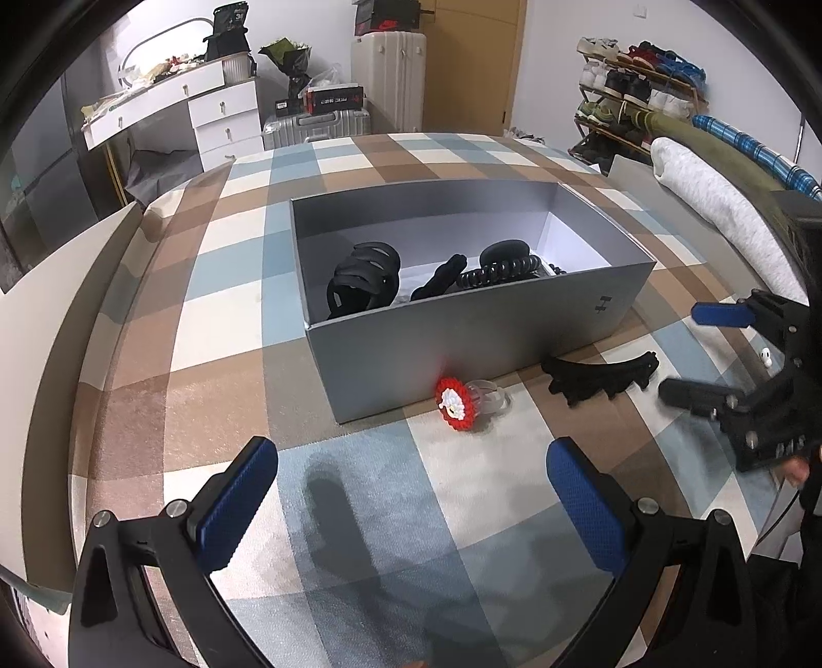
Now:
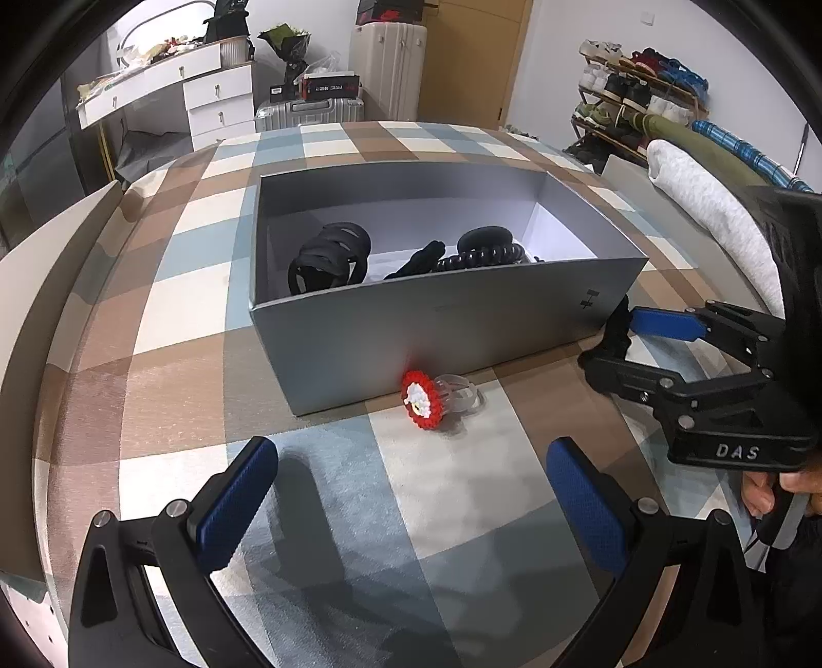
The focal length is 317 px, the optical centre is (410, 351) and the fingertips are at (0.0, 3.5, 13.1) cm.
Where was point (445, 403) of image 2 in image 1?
[477, 405]
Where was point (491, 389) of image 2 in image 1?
[517, 391]
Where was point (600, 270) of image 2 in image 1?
[613, 277]
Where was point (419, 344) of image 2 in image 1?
[452, 353]
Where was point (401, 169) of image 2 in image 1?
[422, 188]
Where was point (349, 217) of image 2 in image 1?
[377, 236]
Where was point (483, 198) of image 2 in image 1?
[499, 211]
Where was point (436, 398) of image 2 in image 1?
[469, 401]
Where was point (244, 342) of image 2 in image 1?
[283, 358]
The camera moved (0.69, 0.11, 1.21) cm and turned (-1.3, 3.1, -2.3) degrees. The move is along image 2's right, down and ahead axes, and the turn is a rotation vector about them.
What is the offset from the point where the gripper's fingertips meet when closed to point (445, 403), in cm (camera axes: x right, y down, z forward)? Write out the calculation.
In image 1: (477, 405)
Lens distortion: small
With the camera's turn undone = (477, 405) rotated by (1.3, -3.1, 2.3) degrees = (457, 399)
Parallax in x = 457 - 445 = 12 px
Pixels from centre = 457 - 410 = 47 px
Depth = (focal length · move right - pixels from centre · move ahead) / parallax = (317 · 0.69 - 47 · 1.21) / 12 = (218.73 - 56.87) / 12 = 161.86 / 12 = 13.5 cm
Right of the camera = (x - centre x) · depth / focal length = (445 - 410) · 13.5 / 317 = 1.5 cm
Down from the camera = (y - centre y) · depth / focal length = (403 - 351) · 13.5 / 317 = 2.2 cm
Offset = (right, down, depth) - fingertips = (1.5, 2.2, 13.5) - (0.0, 3.5, 13.1) = (1.5, -1.3, 0.4) cm
Would the fingertips close on that exact spot? maybe
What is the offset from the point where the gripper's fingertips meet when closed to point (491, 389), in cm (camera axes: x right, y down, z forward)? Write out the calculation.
In image 1: (517, 391)
Lens distortion: small
With the camera's turn undone = (517, 391) rotated by (1.3, -3.1, 2.3) degrees = (496, 387)
Parallax in x = 496 - 491 = 5 px, too small to triangulate
Depth ≈ 14.6 cm
Right of the camera = (x - centre x) · depth / focal length = (491 - 410) · 14.6 / 317 = 3.7 cm
Down from the camera = (y - centre y) · depth / focal length = (389 - 351) · 14.6 / 317 = 1.8 cm
Offset = (right, down, depth) - fingertips = (3.7, 1.8, 14.6) - (0.0, 3.5, 13.1) = (3.7, -1.7, 1.5) cm
Would the fingertips close on that exact spot? no
